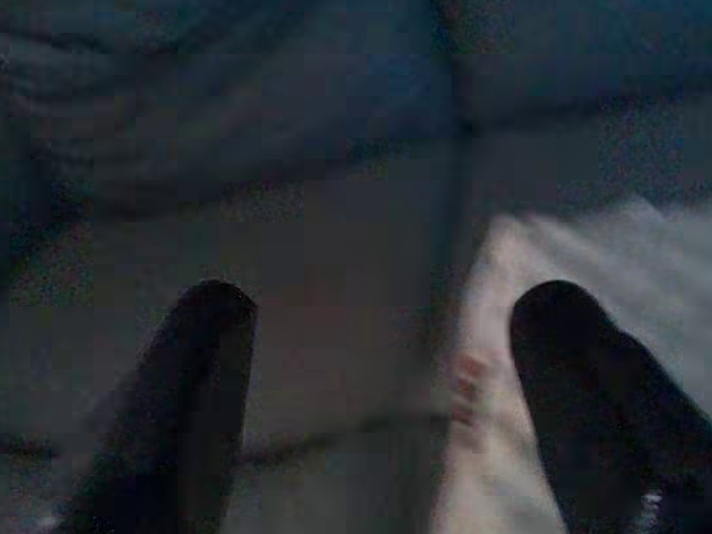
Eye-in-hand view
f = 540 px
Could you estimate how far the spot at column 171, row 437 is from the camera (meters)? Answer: 0.061 m.
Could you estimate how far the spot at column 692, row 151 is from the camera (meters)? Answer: 0.365 m.
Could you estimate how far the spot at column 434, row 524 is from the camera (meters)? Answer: 0.256 m.
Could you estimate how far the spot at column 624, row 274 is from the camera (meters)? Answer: 0.259 m.
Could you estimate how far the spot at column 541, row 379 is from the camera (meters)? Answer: 0.092 m.
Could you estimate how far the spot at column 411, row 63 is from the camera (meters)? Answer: 0.480 m.
